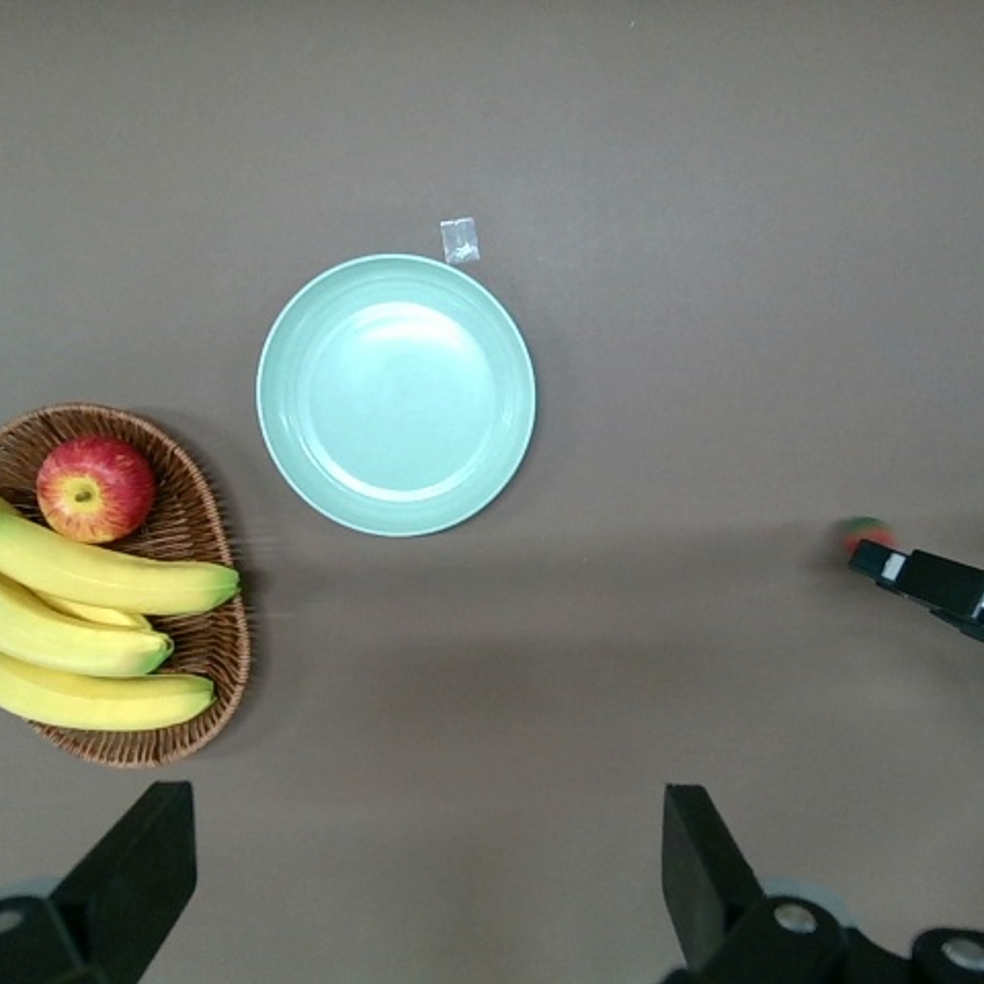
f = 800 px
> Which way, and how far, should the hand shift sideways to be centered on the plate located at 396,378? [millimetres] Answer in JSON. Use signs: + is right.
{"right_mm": -52}
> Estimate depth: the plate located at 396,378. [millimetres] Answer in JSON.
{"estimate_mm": 578}
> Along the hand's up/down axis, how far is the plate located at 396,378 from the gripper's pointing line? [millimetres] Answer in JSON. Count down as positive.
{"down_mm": -115}
